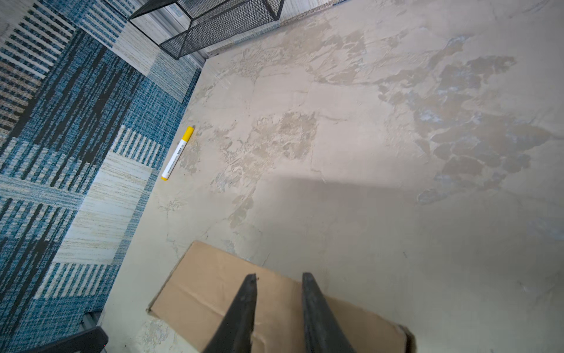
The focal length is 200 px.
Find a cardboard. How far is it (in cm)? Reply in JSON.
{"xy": [194, 297], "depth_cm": 12.7}
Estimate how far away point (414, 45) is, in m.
0.270
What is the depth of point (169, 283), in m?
0.140
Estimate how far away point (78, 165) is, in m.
0.451
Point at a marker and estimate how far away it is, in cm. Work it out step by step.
Position in the image: (175, 157)
Endpoints: (163, 179), (191, 126)
Apparent size = √((191 - 163)² + (179 - 126)²) = 60 px
True size ≈ 13.9 cm
Depth = focal length × true size / apparent size = 200 × 13.9 / 60 = 46.3 cm
